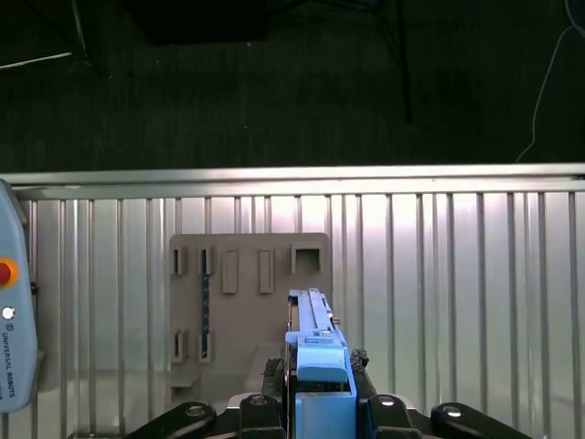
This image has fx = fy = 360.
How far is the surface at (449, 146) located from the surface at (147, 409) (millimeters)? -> 1219
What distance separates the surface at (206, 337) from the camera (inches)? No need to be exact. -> 18
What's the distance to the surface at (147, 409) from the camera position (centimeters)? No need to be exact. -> 47
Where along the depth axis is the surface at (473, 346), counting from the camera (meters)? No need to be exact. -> 0.47
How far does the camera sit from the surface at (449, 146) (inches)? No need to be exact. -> 50
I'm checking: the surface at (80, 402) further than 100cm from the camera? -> Nope.
